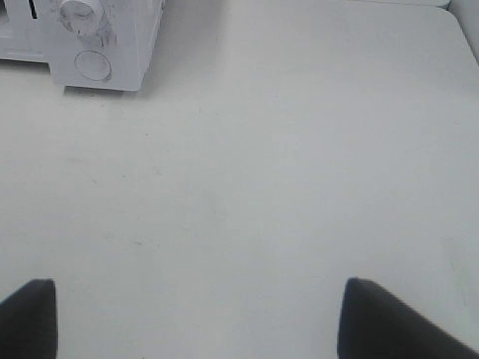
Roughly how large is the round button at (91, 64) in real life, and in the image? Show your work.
Real span ≈ 3.6 cm
Edge pixels: (76, 57), (109, 73)
Apparent span = √((109 − 76)² + (73 − 57)²) = 37 px
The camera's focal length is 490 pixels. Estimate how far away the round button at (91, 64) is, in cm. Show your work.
Distance from the camera = focal length × real span ÷ apparent span = 490 × 3.6 ÷ 37 = 47.7 cm
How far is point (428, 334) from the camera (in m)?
0.091
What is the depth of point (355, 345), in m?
0.112
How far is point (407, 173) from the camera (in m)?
0.481
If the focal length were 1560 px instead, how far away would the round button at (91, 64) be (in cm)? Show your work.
Distance from the camera = focal length × real span ÷ apparent span = 1560 × 3.6 ÷ 37 = 151.8 cm
